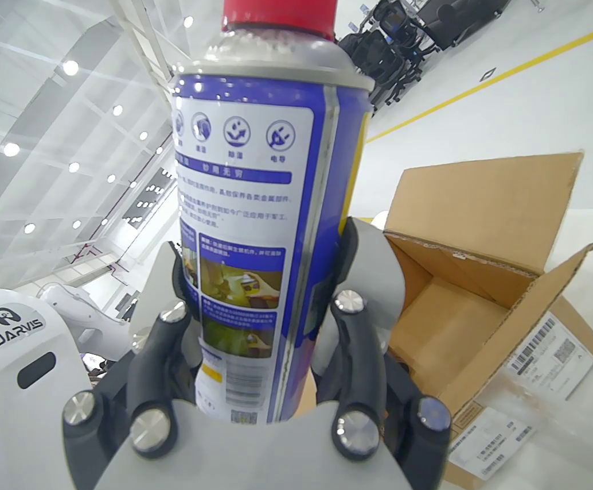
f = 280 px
Input: Say the depth of the point at column 257, row 69. [cm] Digits only.
Output: 6
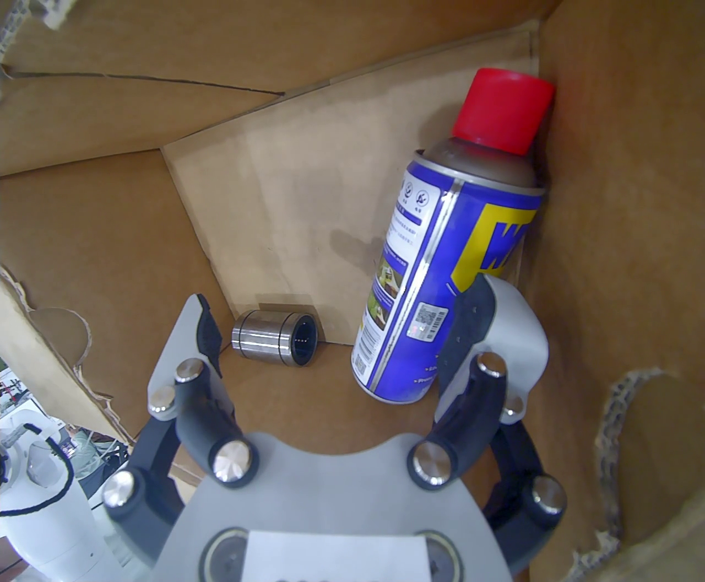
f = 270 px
Input: Say the depth of the point at column 276, row 314. [cm] Digits only.
Output: 26
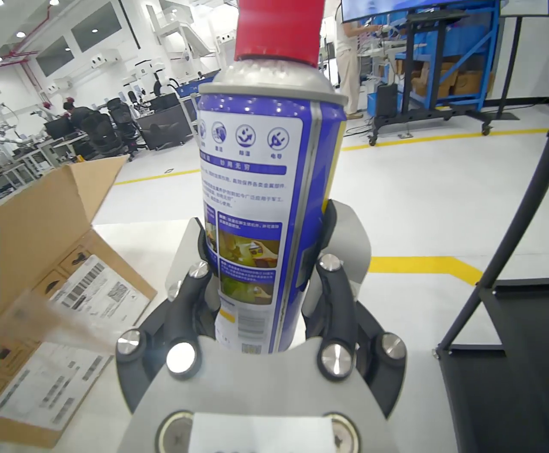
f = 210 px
Input: Say the depth of the point at column 190, row 254. [cm] Digits only.
Output: 10
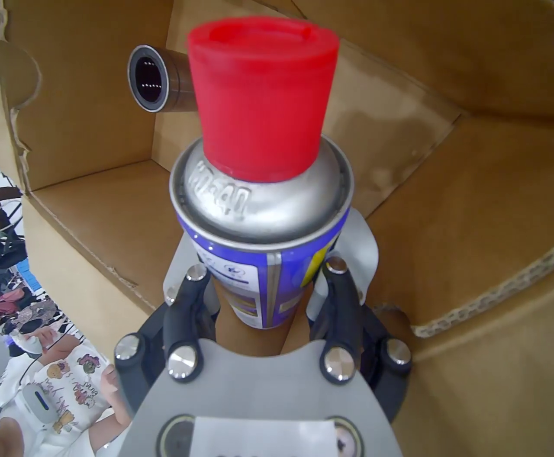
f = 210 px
Input: Say the depth of the point at column 220, row 262. [cm] Digits only.
Output: 7
